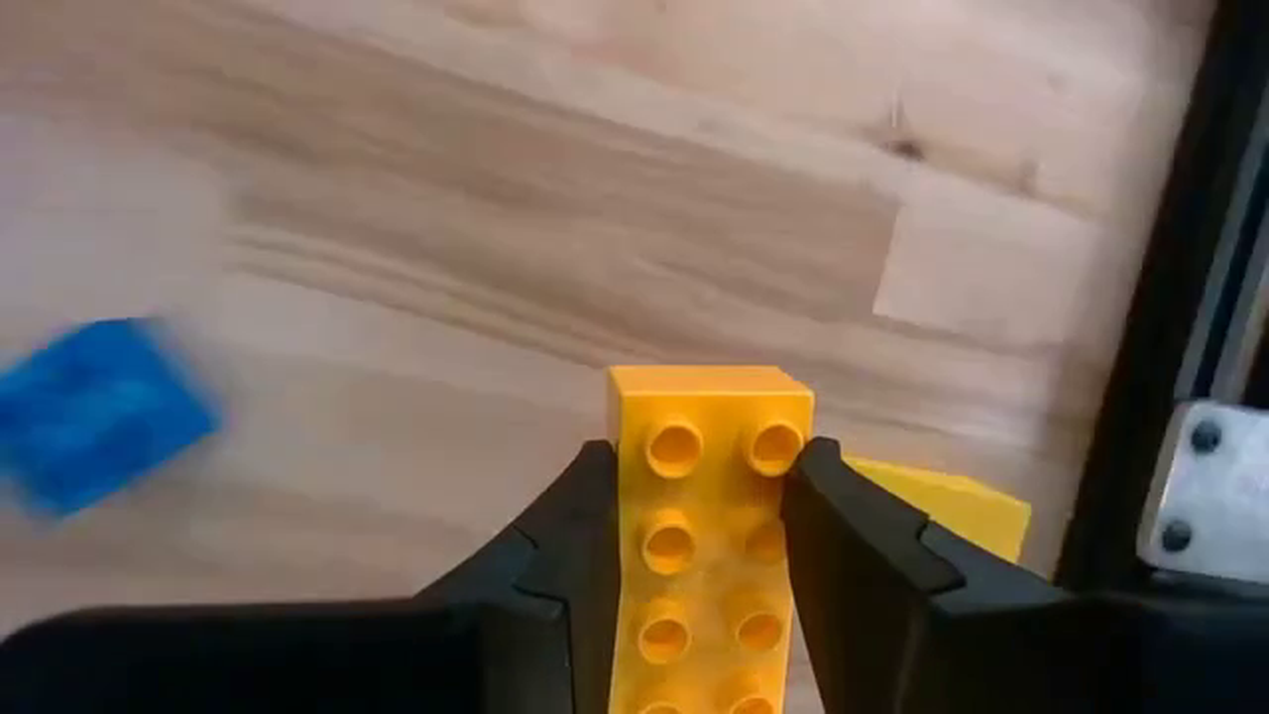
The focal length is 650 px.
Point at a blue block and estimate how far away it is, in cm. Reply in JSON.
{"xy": [100, 413], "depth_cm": 14.1}
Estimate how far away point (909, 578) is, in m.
0.062
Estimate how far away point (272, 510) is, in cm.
16.6
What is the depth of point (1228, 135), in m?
0.196
